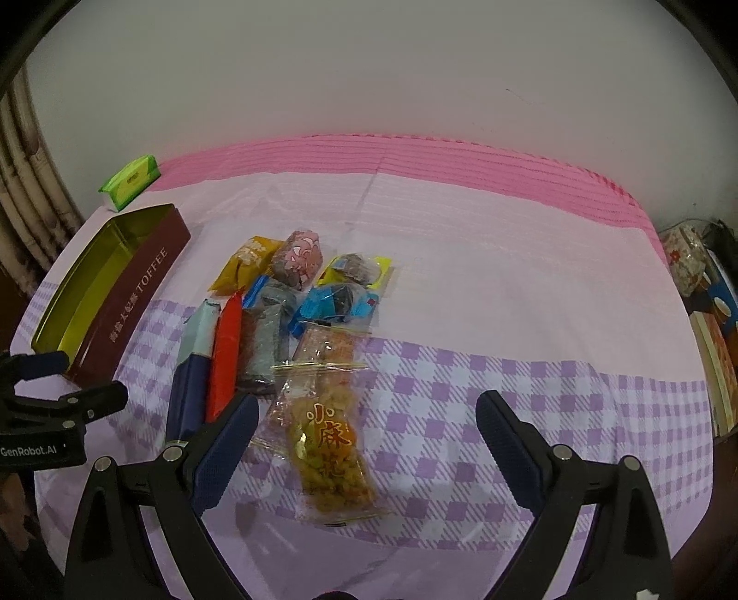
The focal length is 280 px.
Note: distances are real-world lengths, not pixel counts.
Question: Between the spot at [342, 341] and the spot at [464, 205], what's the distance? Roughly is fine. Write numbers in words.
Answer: Twenty centimetres

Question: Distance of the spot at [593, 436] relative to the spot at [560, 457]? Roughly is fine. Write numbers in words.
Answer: Twelve centimetres

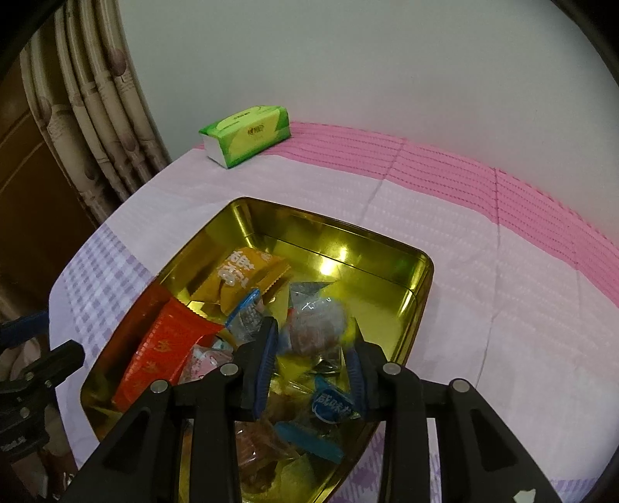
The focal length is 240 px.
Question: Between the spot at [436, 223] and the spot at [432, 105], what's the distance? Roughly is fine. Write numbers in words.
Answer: Twenty-one centimetres

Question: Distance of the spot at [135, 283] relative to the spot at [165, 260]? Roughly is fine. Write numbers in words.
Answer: Four centimetres

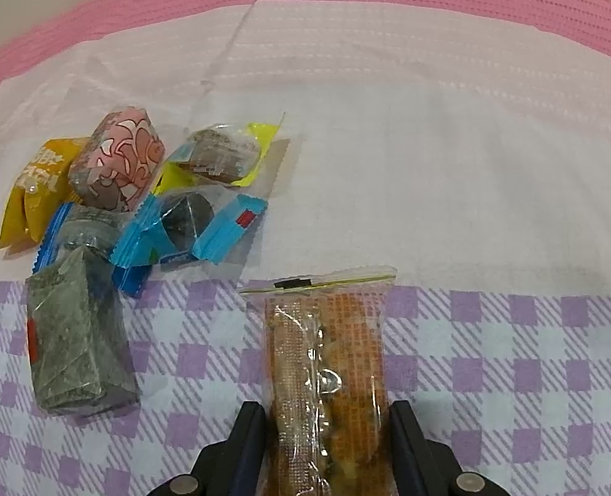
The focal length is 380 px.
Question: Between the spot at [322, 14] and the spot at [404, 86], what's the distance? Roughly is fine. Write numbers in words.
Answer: Ten centimetres

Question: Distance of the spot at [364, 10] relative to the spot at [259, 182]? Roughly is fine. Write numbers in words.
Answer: Seventeen centimetres

